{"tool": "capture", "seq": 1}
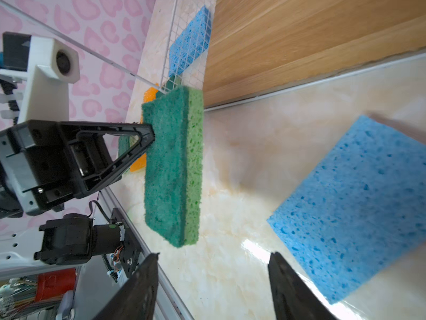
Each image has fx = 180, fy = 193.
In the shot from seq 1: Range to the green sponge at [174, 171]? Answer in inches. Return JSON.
{"value_in": 5.6}
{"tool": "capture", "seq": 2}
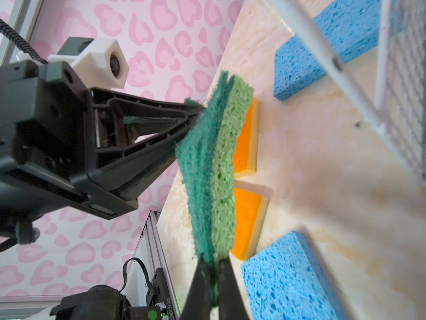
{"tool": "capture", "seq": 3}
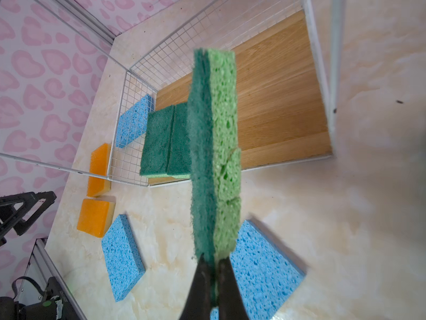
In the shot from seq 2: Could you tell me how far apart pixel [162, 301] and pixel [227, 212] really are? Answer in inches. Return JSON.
{"value_in": 12.8}
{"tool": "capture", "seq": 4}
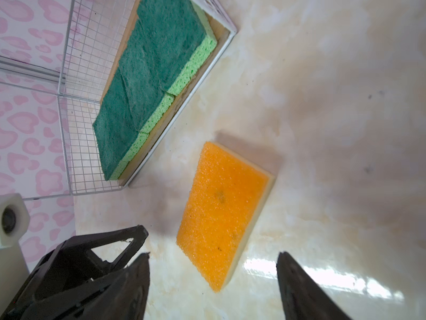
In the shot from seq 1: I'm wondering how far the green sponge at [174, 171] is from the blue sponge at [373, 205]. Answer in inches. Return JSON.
{"value_in": 5.7}
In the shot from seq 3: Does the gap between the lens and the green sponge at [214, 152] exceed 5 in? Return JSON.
{"value": false}
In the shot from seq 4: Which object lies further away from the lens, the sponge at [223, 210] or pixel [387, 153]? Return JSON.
{"value": "sponge at [223, 210]"}
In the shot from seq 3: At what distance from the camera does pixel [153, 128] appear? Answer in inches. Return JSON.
{"value_in": 12.9}
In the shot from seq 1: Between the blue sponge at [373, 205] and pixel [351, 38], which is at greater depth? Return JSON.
{"value": "pixel [351, 38]"}
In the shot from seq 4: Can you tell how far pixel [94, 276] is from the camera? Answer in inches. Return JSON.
{"value_in": 7.6}
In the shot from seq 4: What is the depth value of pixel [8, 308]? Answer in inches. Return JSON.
{"value_in": 5.3}
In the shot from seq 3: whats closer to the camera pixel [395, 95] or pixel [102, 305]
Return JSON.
{"value": "pixel [395, 95]"}
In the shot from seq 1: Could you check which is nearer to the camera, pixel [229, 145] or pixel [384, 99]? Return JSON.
{"value": "pixel [384, 99]"}
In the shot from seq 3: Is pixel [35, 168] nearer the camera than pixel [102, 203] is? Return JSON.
{"value": false}
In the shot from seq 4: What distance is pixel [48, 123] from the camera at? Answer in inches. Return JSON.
{"value_in": 26.6}
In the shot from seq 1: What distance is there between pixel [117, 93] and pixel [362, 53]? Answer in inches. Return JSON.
{"value_in": 28.0}
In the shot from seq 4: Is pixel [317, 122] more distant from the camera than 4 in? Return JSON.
{"value": true}
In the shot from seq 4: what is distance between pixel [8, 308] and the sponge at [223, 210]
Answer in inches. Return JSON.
{"value_in": 7.1}
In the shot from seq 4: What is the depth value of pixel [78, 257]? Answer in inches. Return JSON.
{"value_in": 7.3}
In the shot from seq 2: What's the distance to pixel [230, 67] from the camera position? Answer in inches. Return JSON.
{"value_in": 16.2}
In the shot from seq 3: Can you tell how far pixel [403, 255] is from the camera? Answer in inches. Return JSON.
{"value_in": 5.8}
